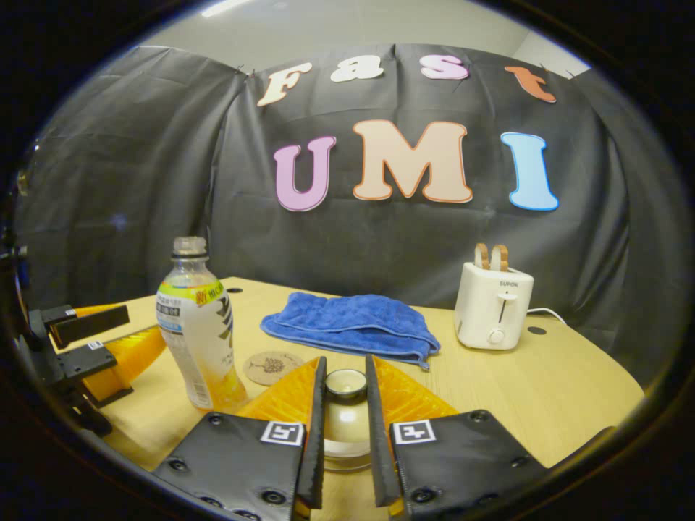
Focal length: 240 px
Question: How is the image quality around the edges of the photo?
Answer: The edges are dark and curved, as from a fisheye lens.

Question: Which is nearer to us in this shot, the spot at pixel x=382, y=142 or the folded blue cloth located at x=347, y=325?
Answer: The folded blue cloth located at x=347, y=325

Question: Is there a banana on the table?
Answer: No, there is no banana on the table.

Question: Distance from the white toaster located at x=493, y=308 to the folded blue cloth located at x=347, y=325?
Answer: 27.5 centimetres

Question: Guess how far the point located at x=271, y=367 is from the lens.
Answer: 29.9 centimetres

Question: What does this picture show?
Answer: A gripper with black and orange fingers reaches over a light wooden table holding a plastic bottle, a blue cloth and a white toaster, with colorful letters on a black curtain behind.

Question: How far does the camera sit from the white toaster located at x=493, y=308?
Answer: 35.0 centimetres

